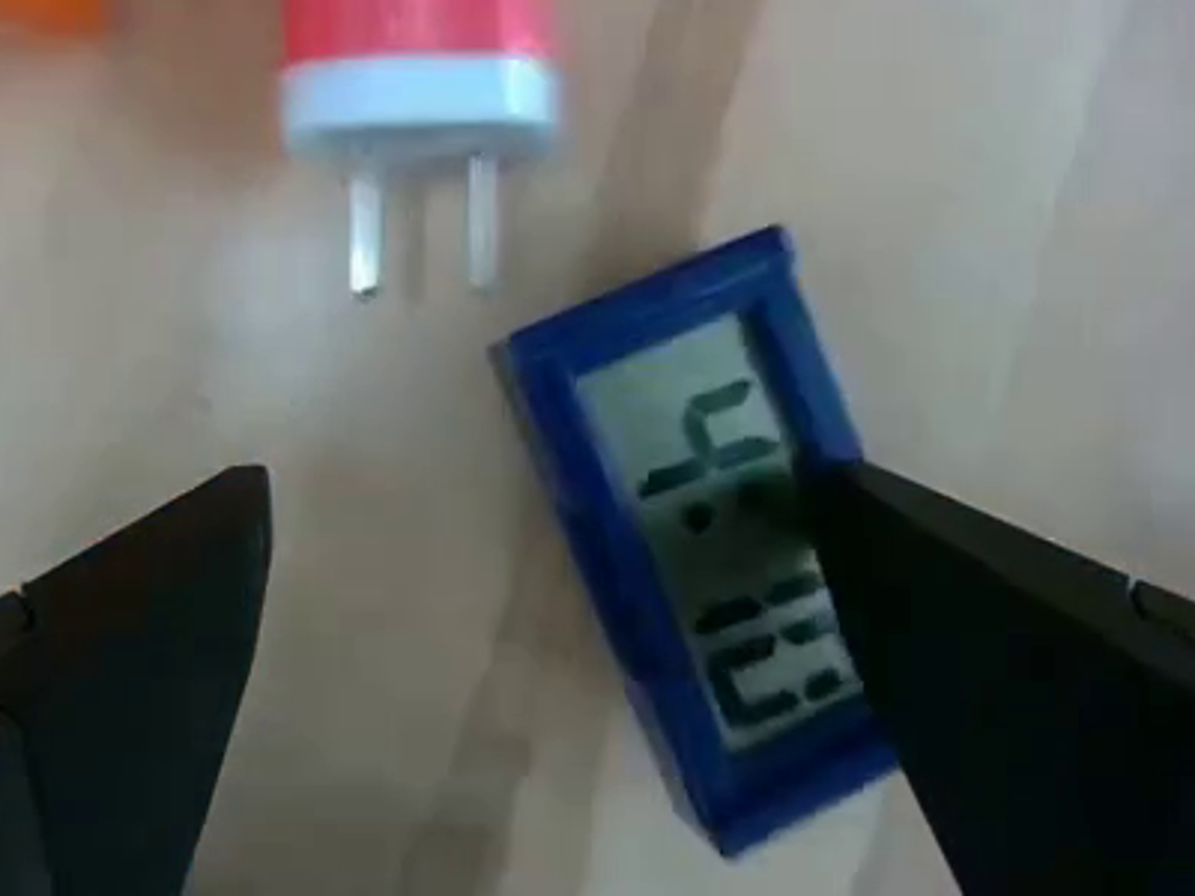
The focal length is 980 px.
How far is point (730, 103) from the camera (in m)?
0.133
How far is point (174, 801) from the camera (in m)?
0.081
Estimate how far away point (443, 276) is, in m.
0.135
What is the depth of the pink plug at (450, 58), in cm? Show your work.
Real span ≈ 2.9 cm
Edges: (285, 58), (551, 58)
Span in the image = 551 - 285 = 266 px
Distance = focal length * real span / span in the image = 980 * 2.9 / 266 = 10.7 cm
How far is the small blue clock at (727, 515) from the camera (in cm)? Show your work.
Real span ≈ 6.3 cm
Edges: (633, 284), (842, 799)
Span in the image = sqrt((842 - 633)^2 + (799 - 284)^2) = 556 px
Distance = focal length * real span / span in the image = 980 * 6.3 / 556 = 11.1 cm
